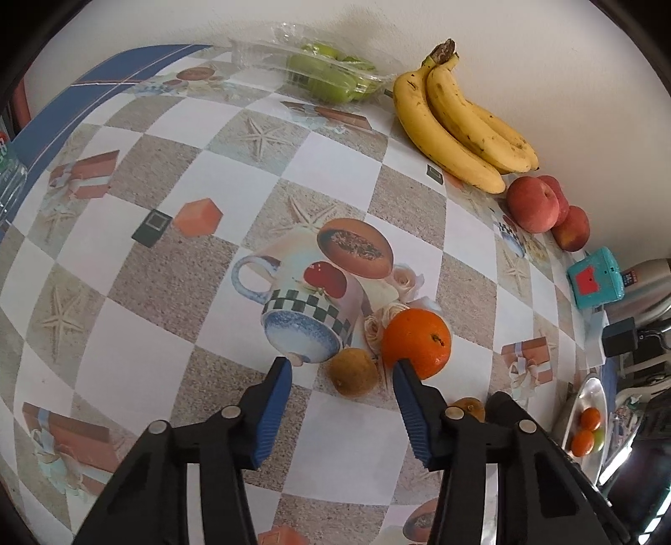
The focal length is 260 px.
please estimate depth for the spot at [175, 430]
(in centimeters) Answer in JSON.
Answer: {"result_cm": 6.5}
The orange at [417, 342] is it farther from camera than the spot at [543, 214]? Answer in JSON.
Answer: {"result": false}
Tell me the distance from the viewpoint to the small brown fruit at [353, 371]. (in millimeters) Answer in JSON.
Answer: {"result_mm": 118}
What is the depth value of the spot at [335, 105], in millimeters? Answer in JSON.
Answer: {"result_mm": 218}
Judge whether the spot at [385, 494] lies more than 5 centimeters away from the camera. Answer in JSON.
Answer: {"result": true}
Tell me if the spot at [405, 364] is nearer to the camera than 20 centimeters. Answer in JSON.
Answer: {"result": true}
